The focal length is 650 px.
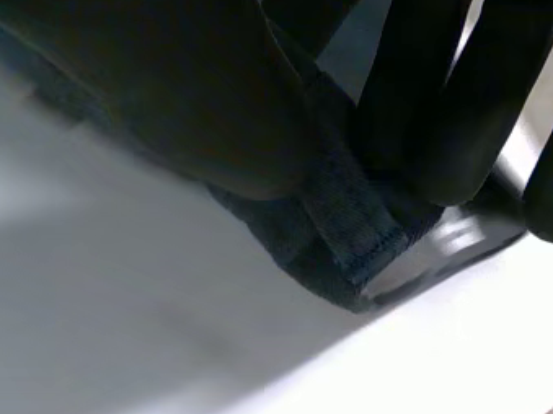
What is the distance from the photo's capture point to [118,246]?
0.748ft

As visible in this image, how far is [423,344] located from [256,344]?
111 millimetres

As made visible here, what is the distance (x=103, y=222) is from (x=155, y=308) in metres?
0.034

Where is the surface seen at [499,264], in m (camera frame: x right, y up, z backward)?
(0.153, -0.040, -0.425)

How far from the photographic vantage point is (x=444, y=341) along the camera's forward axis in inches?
13.19

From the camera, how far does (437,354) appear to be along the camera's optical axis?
325 millimetres

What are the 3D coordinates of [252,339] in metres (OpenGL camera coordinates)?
(-0.009, -0.051, -0.247)

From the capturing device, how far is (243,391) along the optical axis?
23.4 cm

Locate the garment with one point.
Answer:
[351, 235]

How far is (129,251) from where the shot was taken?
0.754ft

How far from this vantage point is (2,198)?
20.9 centimetres

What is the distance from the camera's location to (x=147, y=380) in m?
0.211

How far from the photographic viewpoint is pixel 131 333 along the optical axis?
21.5 centimetres

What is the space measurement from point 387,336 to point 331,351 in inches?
1.66
